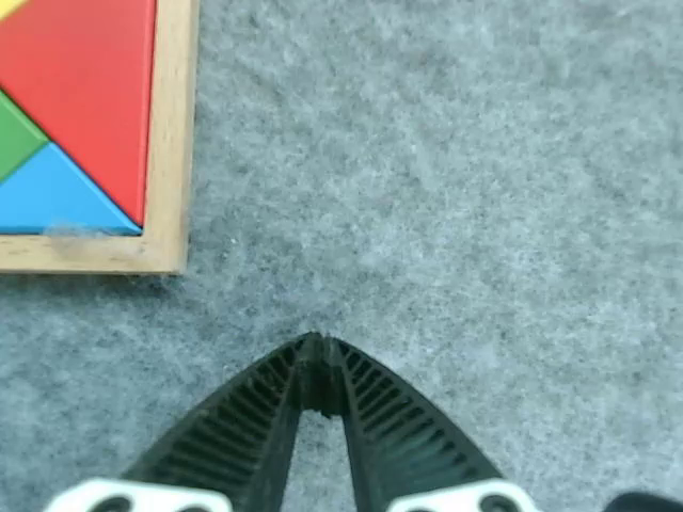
> Checking: how far is the spot at (625, 84) from my camera right now?
15.4 cm
> How far does the spot at (30, 354) lie from the point of view of this shot?
12.7 cm
> how far away is the spot at (156, 418) from the camera in this shot
12.7 cm
> Tell me if the spot at (142, 385) is beyond 30 cm from the camera. Yes or no?
no
> Checking: how far is the spot at (391, 233) from my camera right now?
13.9 cm
